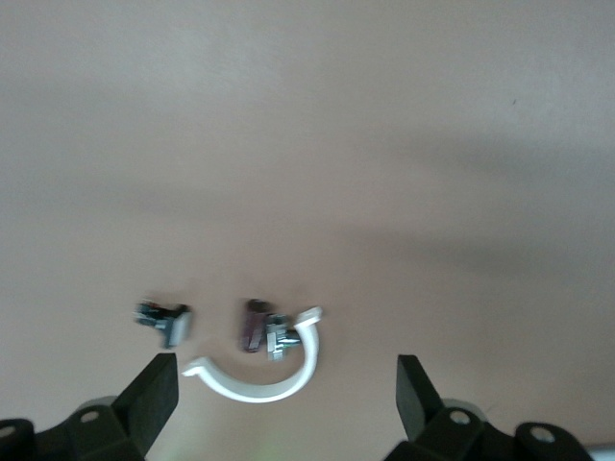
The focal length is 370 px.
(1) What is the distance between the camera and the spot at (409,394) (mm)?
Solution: Seen from the camera, the spot at (409,394) lies at a depth of 129 millimetres.
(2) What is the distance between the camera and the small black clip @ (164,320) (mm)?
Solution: Seen from the camera, the small black clip @ (164,320) lies at a depth of 459 millimetres.
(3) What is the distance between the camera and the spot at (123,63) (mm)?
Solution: Seen from the camera, the spot at (123,63) lies at a depth of 380 millimetres.
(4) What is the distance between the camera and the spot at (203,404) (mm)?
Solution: Seen from the camera, the spot at (203,404) lies at a depth of 528 millimetres.
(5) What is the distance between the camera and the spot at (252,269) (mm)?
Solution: Seen from the camera, the spot at (252,269) lies at a depth of 448 millimetres.
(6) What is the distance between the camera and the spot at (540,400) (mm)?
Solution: Seen from the camera, the spot at (540,400) lies at a depth of 473 millimetres.
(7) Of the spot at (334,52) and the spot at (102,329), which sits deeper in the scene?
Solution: As for the spot at (334,52) and the spot at (102,329), the farther away is the spot at (102,329).
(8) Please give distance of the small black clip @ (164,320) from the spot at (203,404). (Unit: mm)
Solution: The spot at (203,404) lies at a distance from the small black clip @ (164,320) of about 156 millimetres.
